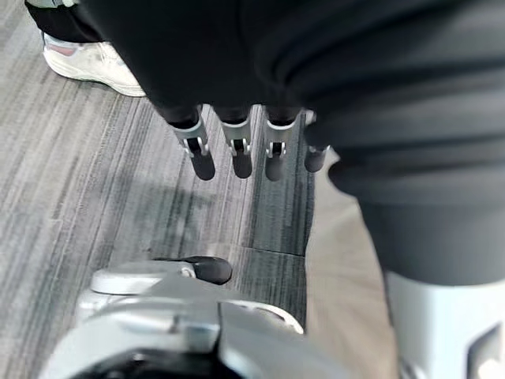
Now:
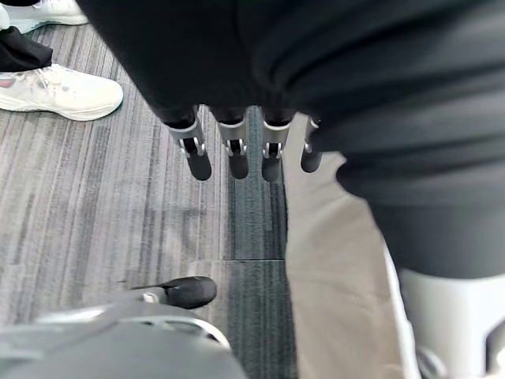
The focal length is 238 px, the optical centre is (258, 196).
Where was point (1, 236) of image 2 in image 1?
[45, 191]
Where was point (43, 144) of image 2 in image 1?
[92, 112]
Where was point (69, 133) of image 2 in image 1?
[117, 106]
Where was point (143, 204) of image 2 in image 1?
[175, 182]
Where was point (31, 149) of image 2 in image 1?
[81, 116]
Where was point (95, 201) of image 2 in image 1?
[133, 173]
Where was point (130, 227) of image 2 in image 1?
[161, 201]
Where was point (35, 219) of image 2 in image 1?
[77, 180]
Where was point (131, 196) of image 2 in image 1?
[165, 173]
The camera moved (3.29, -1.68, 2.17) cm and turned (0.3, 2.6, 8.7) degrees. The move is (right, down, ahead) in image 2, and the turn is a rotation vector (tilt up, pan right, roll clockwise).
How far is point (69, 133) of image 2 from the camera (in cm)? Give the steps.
Match in image 1: (117, 106)
Lens distortion: small
Corrected for the turn = (117, 106) rotated by (-0.3, -2.6, -8.7) degrees = (90, 129)
Shift in x = 90 - 69 = 21 px
Pixels from centre = 90 - 258 = -168 px
Depth = (focal length * move right - pixels from centre * move ahead) / shift = (238 * 3.29 - (-168) * 2.17) / 21 = (783.02 - (-364.56)) / 21 = 1147.58 / 21 = 54.6 cm
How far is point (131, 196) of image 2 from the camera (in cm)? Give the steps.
Match in image 1: (165, 173)
Lens distortion: small
Corrected for the turn = (165, 173) rotated by (-0.3, -2.6, -8.7) degrees = (150, 189)
Shift in x = 150 - 131 = 19 px
Pixels from centre = 150 - 258 = -108 px
Depth = (focal length * move right - pixels from centre * move ahead) / shift = (238 * 3.29 - (-108) * 2.17) / 19 = (783.02 - (-234.36)) / 19 = 1017.38 / 19 = 53.5 cm
